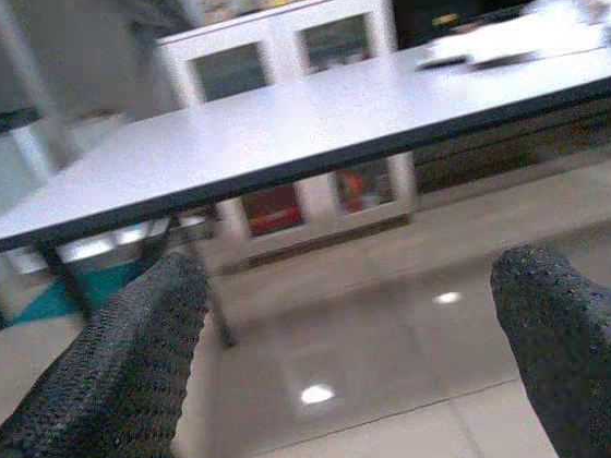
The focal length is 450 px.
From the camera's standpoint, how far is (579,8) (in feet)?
2.18

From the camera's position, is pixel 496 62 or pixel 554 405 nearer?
pixel 554 405

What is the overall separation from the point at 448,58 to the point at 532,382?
0.77 meters

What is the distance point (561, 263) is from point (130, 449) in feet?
0.26

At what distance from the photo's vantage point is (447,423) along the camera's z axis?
0.93 meters

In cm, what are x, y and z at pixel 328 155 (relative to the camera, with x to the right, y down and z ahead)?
(2.6, -8.0, 48.7)

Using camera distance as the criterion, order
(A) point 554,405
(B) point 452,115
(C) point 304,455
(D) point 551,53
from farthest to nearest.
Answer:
(C) point 304,455 > (D) point 551,53 > (B) point 452,115 > (A) point 554,405

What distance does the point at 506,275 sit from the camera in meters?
0.09

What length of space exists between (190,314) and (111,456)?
3.4 centimetres

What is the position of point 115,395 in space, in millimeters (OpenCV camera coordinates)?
(-27, 23, 62)

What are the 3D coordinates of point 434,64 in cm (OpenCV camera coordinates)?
(22.4, -28.4, 76.6)

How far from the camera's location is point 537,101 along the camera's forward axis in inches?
18.94

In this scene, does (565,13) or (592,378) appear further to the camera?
(565,13)

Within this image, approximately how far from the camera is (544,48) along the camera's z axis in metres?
0.64

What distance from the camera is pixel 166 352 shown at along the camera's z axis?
7.8 cm

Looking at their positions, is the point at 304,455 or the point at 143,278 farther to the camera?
the point at 304,455

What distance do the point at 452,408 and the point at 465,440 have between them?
0.08 meters

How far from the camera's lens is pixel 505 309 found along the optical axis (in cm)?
9.3

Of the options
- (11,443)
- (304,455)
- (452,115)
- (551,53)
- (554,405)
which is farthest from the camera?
(304,455)

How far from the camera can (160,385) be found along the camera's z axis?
0.07 metres

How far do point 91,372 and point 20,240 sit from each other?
20.55 inches

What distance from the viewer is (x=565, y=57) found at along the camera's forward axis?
24.18 inches

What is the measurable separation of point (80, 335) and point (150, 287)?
0.049ft
